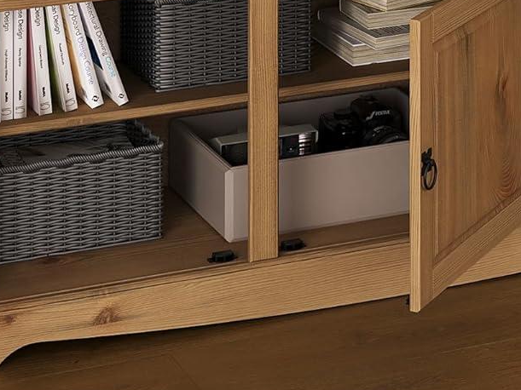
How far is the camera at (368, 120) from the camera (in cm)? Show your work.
Endpoints: (316, 128), (405, 115)
Real size ~ 16.0 cm
Size in the image = sqrt((405 - 316)**2 + (128 - 115)**2) = 90 px
Focal length ~ 1780 px
Depth = focal length * real size / size in the image = 1780 * 16.0 / 90 = 316.4 cm
